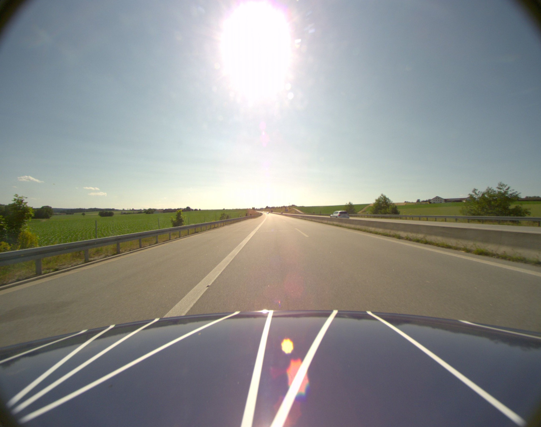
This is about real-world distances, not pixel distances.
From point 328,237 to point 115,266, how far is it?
33.5ft

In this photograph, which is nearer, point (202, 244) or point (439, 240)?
point (439, 240)

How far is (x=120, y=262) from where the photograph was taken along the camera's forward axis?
7.08m

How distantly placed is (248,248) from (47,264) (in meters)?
6.98

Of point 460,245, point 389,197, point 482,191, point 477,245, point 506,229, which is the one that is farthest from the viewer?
point 389,197

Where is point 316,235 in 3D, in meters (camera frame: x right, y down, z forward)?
(3.01, 1.34, 12.61)

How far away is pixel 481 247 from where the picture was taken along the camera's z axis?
6232mm

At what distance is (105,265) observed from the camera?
6.86 metres

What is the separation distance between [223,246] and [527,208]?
31922 mm

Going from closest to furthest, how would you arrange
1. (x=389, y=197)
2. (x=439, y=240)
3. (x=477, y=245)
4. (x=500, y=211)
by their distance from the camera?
(x=477, y=245) → (x=439, y=240) → (x=500, y=211) → (x=389, y=197)

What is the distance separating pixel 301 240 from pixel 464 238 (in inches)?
256

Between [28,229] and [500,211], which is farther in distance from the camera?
[500,211]

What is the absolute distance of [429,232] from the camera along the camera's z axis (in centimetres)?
836

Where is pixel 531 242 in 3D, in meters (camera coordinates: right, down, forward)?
(6.92, 0.72, 5.05)

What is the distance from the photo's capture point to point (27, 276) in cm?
537

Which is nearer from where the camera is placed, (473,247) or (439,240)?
(473,247)

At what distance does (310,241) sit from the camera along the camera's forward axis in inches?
408

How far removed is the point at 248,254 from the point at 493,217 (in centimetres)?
2430

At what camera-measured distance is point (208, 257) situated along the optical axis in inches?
289

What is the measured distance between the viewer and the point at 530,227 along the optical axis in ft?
49.0

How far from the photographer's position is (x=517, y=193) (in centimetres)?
2019

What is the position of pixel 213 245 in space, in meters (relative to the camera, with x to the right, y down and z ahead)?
(-3.11, 1.58, 10.20)

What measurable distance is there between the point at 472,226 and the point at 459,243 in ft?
48.6
